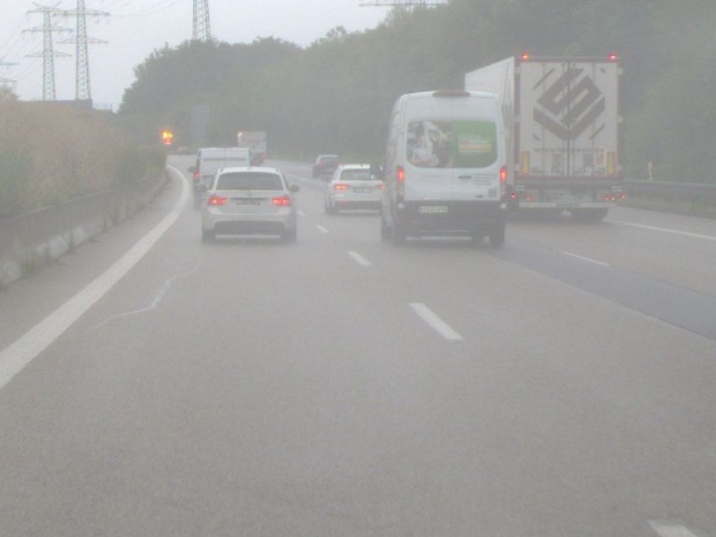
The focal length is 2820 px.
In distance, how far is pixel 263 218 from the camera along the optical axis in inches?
1981

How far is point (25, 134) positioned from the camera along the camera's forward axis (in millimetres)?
40304

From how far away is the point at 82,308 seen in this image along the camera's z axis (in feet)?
91.9

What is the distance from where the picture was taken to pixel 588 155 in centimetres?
6632

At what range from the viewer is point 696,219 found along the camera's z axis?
66.2 m
